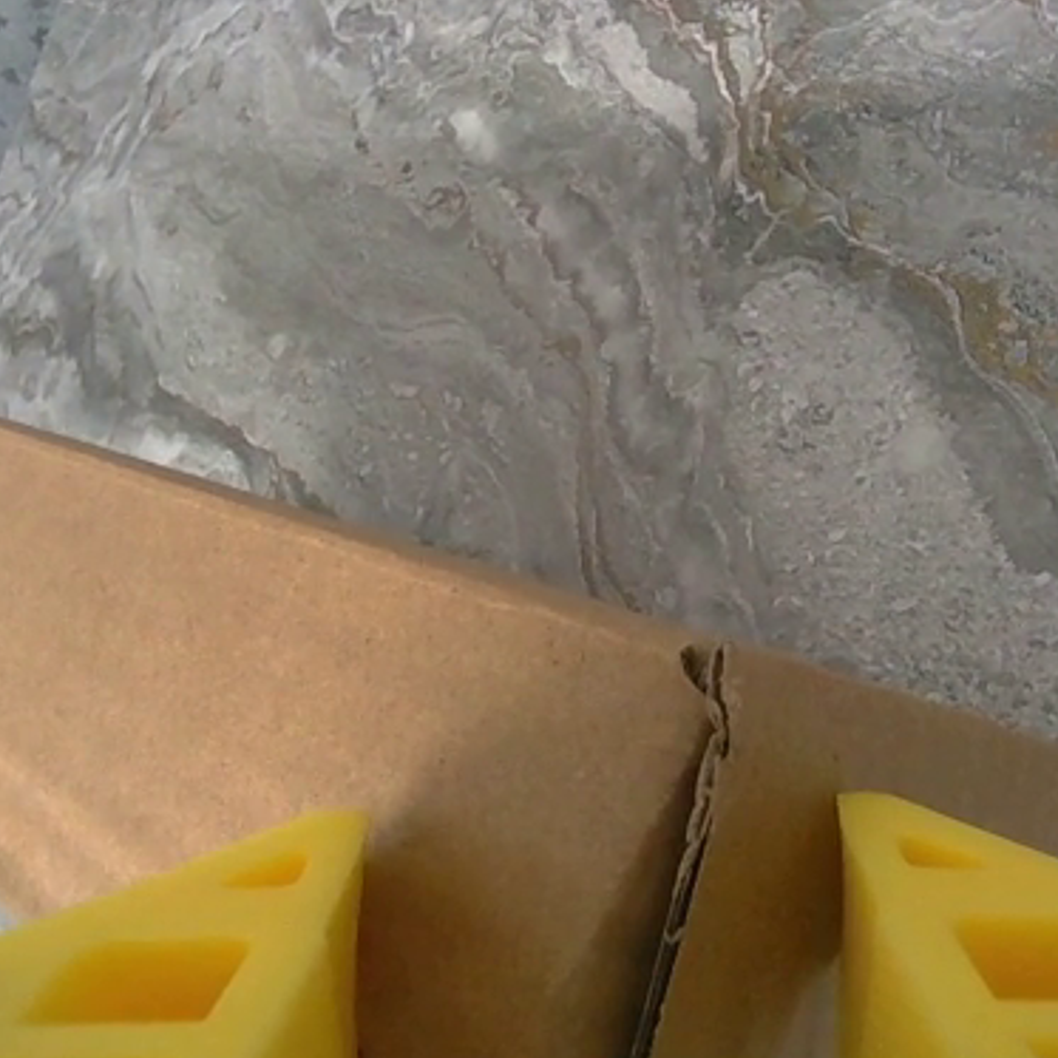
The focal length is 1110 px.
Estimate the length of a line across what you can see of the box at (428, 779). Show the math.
Real span ≈ 3.7 cm
Edge pixels: (359, 1013), (490, 573)
Apparent span = √((490 − 359)² + (1013 − 573)²) = 459 px
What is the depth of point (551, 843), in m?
0.08
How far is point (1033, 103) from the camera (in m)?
0.25
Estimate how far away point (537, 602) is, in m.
0.10
